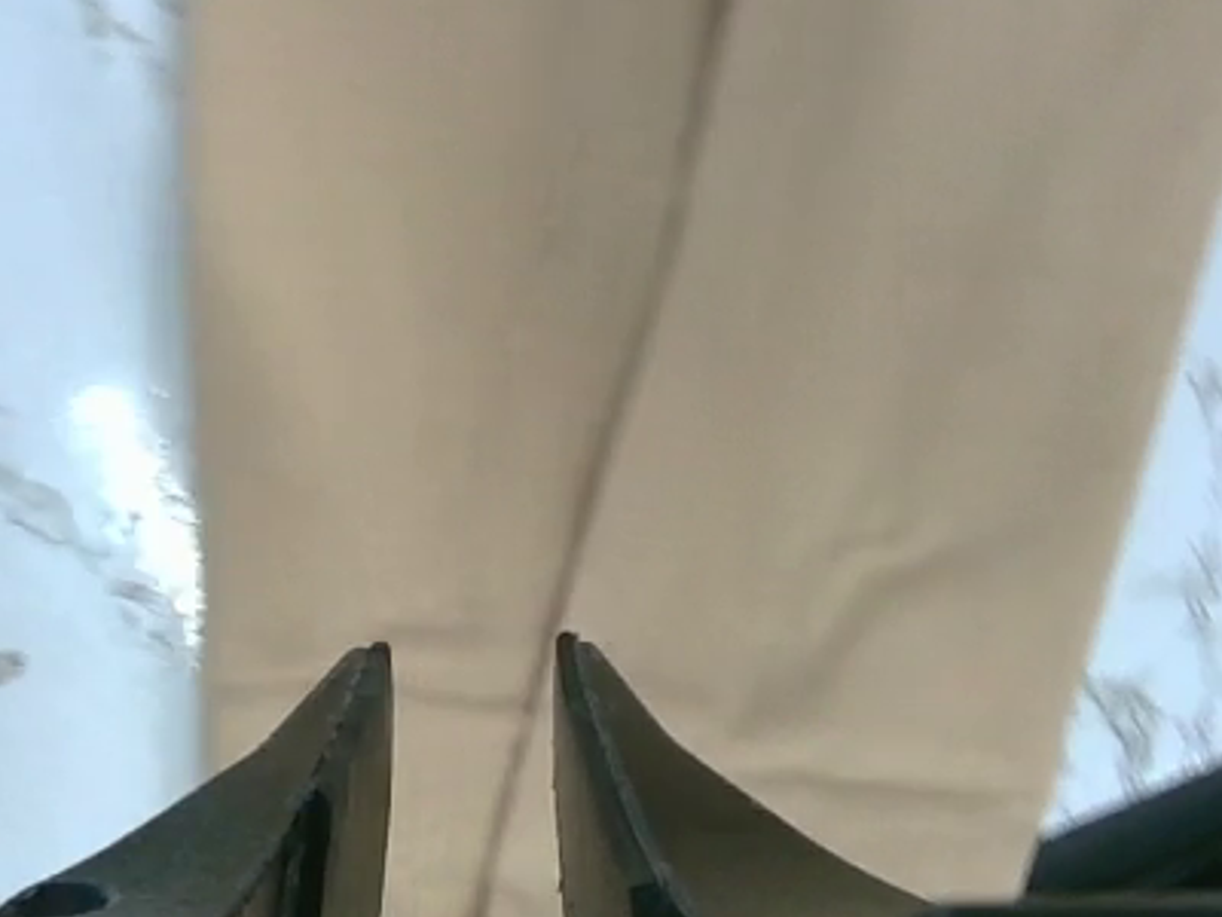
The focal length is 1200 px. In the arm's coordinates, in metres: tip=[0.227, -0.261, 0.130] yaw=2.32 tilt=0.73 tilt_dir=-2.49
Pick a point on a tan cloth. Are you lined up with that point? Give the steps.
Tan cloth: pixel (704, 175)
Where the gripper would land if it went straight down: (429, 526)
Gap right in the picture: about 0.060 m
Gap up in the picture: about 0.076 m
Picture right, in the arm's axes = (cos(yaw), sin(yaw)) = (cos(2.32), sin(2.32)) = (-0.681, 0.732)
Picture up, in the arm's axes = (-sin(yaw), cos(yaw)) = (-0.732, -0.681)
Move = gap right * picture right + gap up * picture up = 0.060 * (-0.681, 0.732) + 0.076 * (-0.732, -0.681) = (-0.096, -0.008) m
New position = tip + move = (0.227, -0.261) + (-0.096, -0.008) = (0.131, -0.269) m
Distance to move = sqrt((-0.096)^2 + (-0.008)^2) = 0.096 m
Lined up (within 0.02 m)? 0.096 >= 0.02, so no
